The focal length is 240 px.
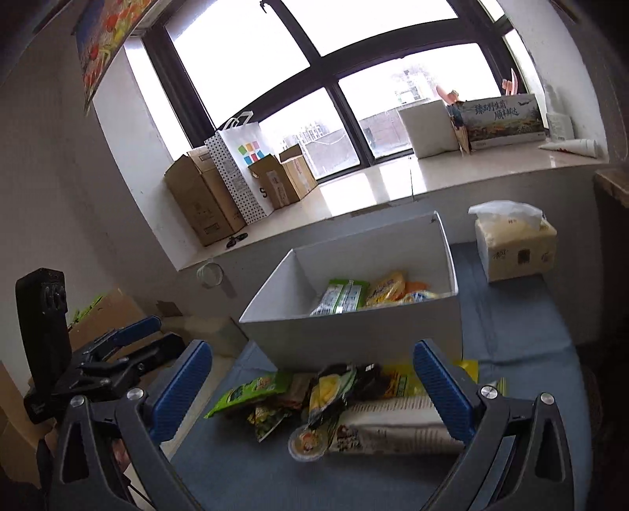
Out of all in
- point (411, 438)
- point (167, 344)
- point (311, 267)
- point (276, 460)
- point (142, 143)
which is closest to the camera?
point (167, 344)

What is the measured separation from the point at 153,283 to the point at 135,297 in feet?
1.592

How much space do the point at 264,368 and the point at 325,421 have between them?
0.200 metres

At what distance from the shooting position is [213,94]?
964mm

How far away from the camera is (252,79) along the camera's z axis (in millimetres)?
865

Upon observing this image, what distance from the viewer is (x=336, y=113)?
2.829ft

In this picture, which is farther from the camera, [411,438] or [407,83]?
[407,83]

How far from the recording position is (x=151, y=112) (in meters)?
0.804

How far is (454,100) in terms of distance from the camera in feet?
1.879

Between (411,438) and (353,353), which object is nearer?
(411,438)

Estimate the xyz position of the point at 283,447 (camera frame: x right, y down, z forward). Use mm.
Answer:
(-34, 228, 253)

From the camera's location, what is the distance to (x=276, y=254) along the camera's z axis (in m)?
0.649

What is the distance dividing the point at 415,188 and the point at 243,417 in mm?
540

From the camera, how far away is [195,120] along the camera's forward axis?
103.7 centimetres

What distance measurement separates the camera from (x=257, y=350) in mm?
458

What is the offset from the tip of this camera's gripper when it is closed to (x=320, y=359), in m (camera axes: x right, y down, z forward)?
(0.013, 0.082, 0.188)

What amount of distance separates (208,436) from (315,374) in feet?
0.707

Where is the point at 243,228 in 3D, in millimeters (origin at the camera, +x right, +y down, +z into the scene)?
(-271, -178, 948)

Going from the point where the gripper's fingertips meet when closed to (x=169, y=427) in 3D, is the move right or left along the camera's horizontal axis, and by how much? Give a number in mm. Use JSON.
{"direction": "left", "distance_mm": 50}

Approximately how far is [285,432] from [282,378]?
7.9 cm

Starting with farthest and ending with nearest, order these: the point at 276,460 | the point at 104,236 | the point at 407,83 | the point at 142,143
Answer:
the point at 104,236 > the point at 142,143 > the point at 407,83 > the point at 276,460

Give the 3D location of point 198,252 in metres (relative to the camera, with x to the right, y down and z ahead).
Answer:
(-0.504, -0.091, 1.010)

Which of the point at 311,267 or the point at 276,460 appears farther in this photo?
the point at 311,267

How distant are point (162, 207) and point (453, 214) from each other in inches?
41.08

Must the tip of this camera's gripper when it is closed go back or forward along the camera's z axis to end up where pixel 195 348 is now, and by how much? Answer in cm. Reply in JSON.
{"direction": "back", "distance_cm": 3.5}

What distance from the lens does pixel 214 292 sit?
0.880 meters

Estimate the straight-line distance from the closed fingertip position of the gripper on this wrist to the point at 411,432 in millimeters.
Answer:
149
